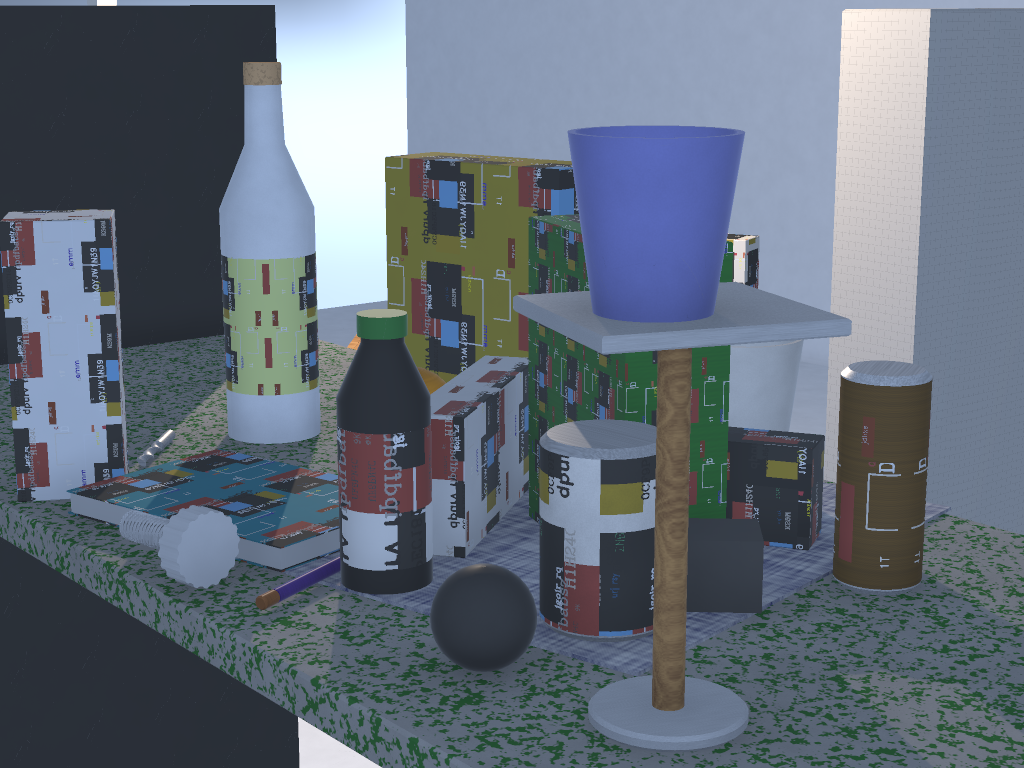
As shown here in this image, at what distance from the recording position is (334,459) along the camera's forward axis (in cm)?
131.5

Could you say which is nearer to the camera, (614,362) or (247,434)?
(614,362)

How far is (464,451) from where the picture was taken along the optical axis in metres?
1.056

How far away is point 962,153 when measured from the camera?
2.612 m

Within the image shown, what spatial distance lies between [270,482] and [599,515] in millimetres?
349

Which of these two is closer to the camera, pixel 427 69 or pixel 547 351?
pixel 547 351

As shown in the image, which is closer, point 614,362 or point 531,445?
point 614,362

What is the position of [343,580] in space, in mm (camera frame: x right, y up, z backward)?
(-102, -119, -1021)

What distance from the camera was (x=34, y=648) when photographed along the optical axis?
5.707 ft

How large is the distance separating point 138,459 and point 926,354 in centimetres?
164.5

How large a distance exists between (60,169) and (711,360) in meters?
0.896

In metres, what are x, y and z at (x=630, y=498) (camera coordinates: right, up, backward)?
(0.064, -0.062, -0.910)

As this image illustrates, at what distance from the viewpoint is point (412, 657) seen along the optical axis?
91.6cm

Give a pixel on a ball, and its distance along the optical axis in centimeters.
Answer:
(483, 617), 86.6 centimeters

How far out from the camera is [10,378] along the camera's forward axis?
1.184m

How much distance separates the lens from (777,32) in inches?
210.16

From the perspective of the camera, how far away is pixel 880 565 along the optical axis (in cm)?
100.2

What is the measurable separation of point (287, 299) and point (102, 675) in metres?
0.642
